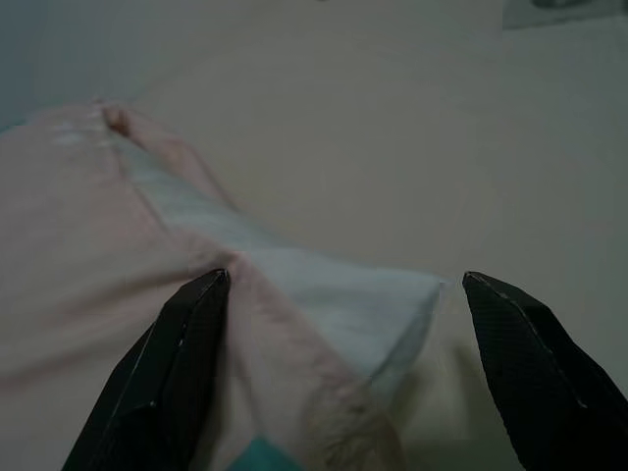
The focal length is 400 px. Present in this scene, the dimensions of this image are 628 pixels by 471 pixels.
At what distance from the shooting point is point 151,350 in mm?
75

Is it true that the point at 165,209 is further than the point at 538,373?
Yes

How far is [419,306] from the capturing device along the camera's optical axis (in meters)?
0.104

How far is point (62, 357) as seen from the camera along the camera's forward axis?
0.112m

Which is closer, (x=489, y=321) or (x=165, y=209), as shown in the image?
(x=489, y=321)

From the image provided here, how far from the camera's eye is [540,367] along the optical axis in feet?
0.250

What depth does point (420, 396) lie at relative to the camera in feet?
0.532

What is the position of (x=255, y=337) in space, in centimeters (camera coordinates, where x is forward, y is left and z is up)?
(9.6, 1.4, -2.5)

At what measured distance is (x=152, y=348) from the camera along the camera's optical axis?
75 mm

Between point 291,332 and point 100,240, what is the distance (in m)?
0.082

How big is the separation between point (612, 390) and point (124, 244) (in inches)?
5.18

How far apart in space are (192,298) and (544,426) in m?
0.074

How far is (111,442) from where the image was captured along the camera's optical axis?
2.41 inches

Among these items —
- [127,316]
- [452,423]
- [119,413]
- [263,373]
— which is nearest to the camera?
[119,413]

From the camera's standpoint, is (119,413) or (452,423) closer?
(119,413)

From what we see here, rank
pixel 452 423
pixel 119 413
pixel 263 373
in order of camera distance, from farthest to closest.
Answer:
pixel 452 423, pixel 263 373, pixel 119 413

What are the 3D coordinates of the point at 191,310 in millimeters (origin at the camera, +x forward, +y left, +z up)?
(84, 26, -16)

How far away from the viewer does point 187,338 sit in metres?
0.080

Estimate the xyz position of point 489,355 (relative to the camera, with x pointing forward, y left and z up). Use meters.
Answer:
(0.096, -0.042, -0.030)

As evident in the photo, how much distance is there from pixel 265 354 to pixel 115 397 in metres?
0.034

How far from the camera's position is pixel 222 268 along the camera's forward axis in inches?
4.50

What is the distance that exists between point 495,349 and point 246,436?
60mm

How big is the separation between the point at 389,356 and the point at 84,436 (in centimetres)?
6.0
